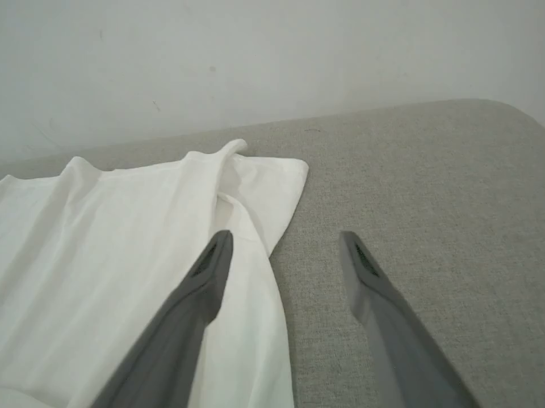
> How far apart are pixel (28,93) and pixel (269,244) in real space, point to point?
Roughly 58.2 centimetres.
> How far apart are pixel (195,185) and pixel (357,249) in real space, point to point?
Roughly 23.9 centimetres.
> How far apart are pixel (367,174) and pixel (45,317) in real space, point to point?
Roughly 31.1 centimetres.
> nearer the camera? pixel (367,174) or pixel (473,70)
Pixel (367,174).
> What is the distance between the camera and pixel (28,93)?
Roughly 51.9 centimetres.
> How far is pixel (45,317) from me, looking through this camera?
Roughly 22.9 centimetres.
